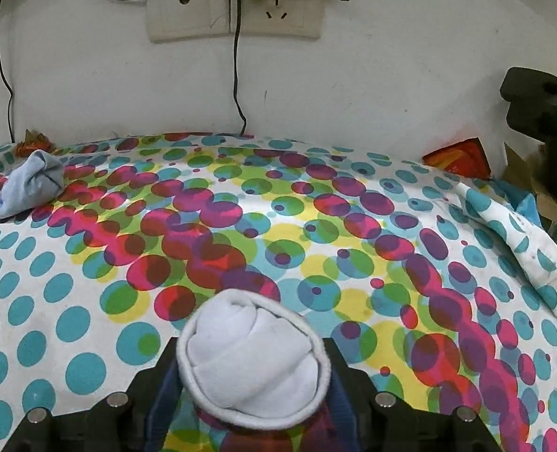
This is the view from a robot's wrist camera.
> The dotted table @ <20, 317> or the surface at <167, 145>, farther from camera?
The surface at <167, 145>
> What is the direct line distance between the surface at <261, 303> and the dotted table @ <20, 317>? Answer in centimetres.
16.2 cm
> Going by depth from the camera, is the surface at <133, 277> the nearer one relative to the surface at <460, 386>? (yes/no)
No
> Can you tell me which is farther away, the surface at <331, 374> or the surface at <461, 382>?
The surface at <461, 382>
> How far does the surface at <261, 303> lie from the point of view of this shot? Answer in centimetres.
9.7 cm
